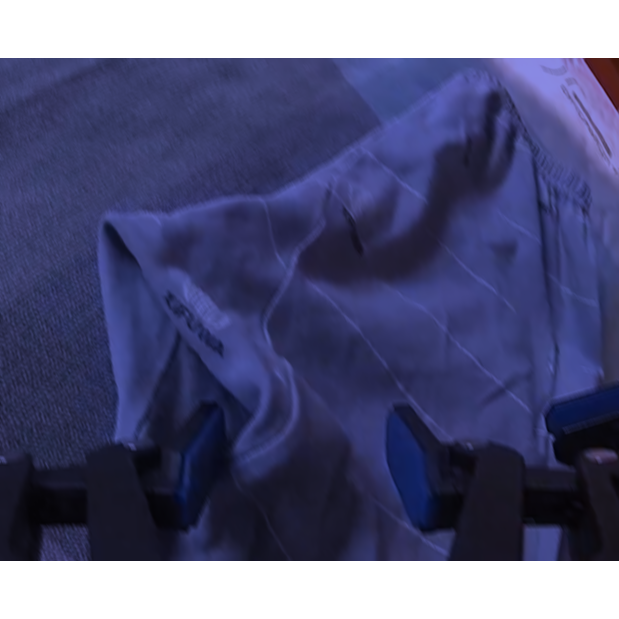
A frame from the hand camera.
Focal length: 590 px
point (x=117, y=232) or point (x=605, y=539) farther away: point (x=117, y=232)
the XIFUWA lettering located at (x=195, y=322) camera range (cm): 16.9
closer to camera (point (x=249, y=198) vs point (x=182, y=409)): point (x=182, y=409)
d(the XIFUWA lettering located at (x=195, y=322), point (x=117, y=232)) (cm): 3.7
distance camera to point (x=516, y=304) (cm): 31.0
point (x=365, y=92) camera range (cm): 29.0
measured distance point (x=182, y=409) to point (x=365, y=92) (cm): 19.8
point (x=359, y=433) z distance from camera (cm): 21.0
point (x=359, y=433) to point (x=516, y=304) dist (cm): 14.7
